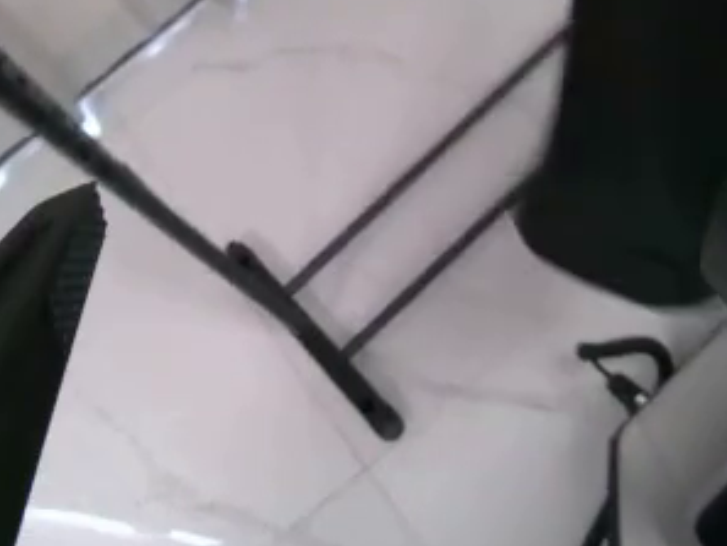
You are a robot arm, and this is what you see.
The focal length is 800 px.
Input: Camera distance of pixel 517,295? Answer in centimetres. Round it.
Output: 114
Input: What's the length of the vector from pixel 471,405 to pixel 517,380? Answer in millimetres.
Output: 71
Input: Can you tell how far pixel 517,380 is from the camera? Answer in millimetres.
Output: 1097
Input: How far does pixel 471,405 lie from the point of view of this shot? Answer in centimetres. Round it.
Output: 110
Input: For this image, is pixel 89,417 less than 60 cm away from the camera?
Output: nope
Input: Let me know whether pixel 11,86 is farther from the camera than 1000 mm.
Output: nope
